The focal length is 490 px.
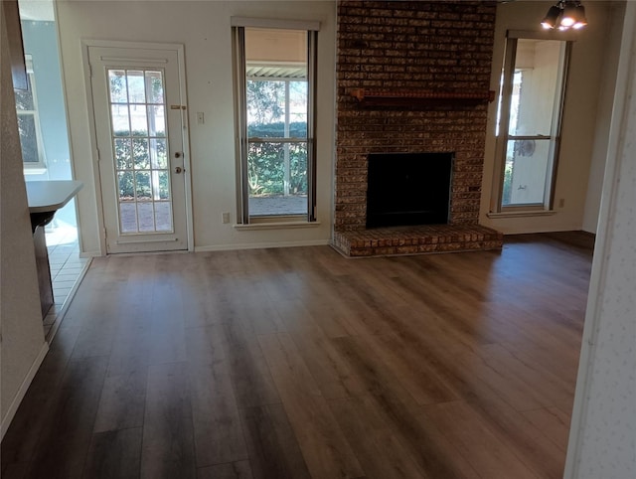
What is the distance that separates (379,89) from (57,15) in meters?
3.16

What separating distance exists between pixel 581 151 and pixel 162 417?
596 cm

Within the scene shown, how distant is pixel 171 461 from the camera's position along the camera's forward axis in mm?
1972

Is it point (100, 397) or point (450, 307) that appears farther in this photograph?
point (450, 307)

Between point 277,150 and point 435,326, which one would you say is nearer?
point 435,326

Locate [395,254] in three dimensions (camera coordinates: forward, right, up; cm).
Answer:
(512, 81, -16)

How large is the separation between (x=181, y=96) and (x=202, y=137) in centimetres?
44

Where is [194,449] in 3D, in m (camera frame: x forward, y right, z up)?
(2.04, -0.52, -0.88)

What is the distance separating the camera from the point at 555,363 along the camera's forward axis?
2822mm

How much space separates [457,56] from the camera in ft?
17.7

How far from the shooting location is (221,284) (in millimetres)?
4164

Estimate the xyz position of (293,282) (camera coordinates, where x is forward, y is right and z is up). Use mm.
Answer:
(4234, -212, -376)

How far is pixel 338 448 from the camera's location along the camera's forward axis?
2.06m

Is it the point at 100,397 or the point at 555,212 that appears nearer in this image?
the point at 100,397

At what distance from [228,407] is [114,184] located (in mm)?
3316

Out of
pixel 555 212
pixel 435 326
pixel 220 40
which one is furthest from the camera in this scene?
pixel 555 212

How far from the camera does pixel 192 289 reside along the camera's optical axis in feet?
13.2

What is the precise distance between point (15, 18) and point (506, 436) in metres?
3.60

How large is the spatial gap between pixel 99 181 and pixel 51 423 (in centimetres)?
316

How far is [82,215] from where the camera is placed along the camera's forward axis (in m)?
4.88

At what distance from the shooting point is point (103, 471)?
191 cm

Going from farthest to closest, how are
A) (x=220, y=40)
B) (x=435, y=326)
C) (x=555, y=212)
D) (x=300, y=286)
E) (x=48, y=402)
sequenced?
(x=555, y=212) > (x=220, y=40) > (x=300, y=286) > (x=435, y=326) > (x=48, y=402)

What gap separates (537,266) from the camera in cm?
477
